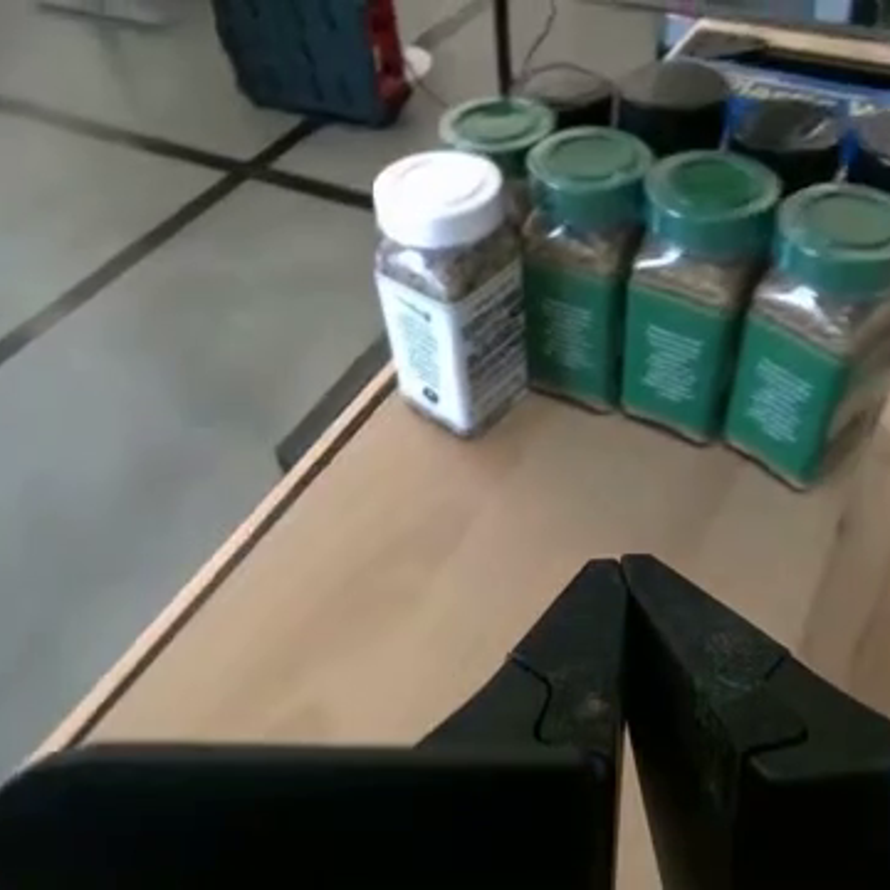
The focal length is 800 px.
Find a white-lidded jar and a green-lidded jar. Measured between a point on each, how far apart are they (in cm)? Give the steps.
White-lidded jar: at (451, 245), depth ~ 27.2 cm
Green-lidded jar: at (824, 334), depth ~ 26.2 cm
Offset in the image plane ~ 12.7 cm
Depth offset = 27.2 - 26.2 = 1.0 cm
Distance = sqrt(offset in the image plane**2 + depth offset**2) = sqrt(12.7**2 + 1.0**2) = 12.7 cm
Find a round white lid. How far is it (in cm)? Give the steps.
Position in the image: (441, 186)
Edges: (374, 200), (500, 200)
Apparent size = 500 - 374 = 126 px
Real size ~ 4.3 cm
Distance = focal length * real size / apparent size = 800 * 4.3 / 126 = 27.3 cm
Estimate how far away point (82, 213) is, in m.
2.083
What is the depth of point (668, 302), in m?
0.286
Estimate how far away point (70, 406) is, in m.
1.591
